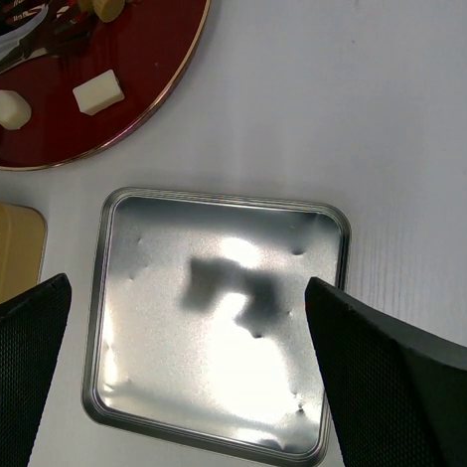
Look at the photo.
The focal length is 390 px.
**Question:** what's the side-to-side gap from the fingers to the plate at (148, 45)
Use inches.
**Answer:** I'd say 1.4in to the left.

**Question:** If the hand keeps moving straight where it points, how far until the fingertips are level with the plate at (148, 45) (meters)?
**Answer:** Estimated 0.238m.

